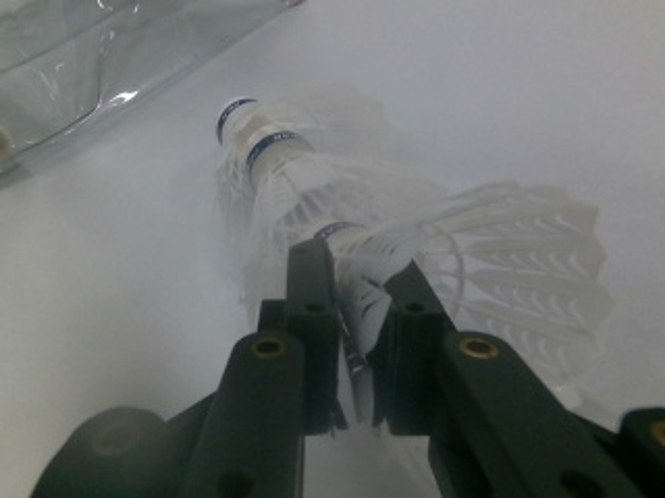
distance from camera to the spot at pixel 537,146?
0.173 metres
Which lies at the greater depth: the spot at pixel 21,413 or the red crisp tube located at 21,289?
No red crisp tube in view, so I can't say.
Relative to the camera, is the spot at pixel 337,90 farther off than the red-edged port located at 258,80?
I can't find the red-edged port in this picture.
